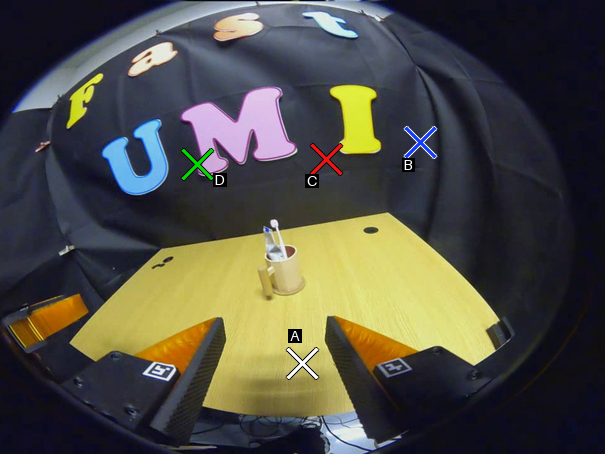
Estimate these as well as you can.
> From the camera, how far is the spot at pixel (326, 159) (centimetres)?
69.5
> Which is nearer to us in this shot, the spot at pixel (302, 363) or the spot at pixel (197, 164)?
spot at pixel (302, 363)
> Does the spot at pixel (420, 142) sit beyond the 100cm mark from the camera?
no
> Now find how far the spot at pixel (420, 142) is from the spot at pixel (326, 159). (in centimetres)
42.6
